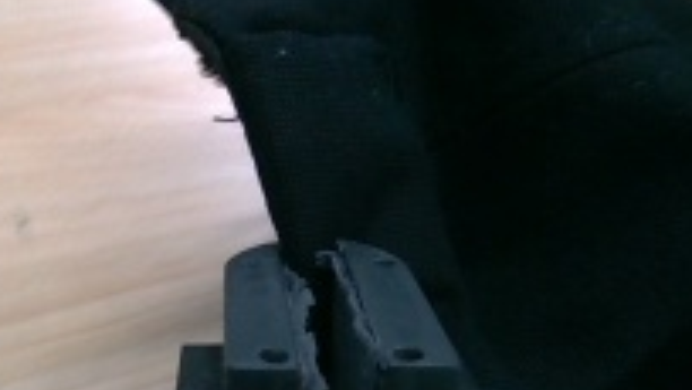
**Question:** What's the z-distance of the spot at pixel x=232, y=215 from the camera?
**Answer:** The depth of the spot at pixel x=232, y=215 is 10.6 inches.

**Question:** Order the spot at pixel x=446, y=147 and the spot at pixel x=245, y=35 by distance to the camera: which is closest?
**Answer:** From the camera's viewpoint, the closer of the spot at pixel x=446, y=147 and the spot at pixel x=245, y=35 is the spot at pixel x=245, y=35.

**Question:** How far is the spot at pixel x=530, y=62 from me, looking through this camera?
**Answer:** In this image, the depth of the spot at pixel x=530, y=62 is roughly 4.7 inches.

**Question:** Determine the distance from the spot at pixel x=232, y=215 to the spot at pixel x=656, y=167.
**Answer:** In the real scene, the spot at pixel x=232, y=215 and the spot at pixel x=656, y=167 are separated by 6.9 inches, point to point.

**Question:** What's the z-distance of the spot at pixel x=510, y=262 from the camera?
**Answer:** The camera is separated from the spot at pixel x=510, y=262 by 5.4 inches.

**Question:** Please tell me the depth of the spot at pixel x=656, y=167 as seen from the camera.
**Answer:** The camera is separated from the spot at pixel x=656, y=167 by 4.7 inches.

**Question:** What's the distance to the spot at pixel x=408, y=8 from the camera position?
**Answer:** Looking through the camera, the spot at pixel x=408, y=8 is about 5.2 inches away.

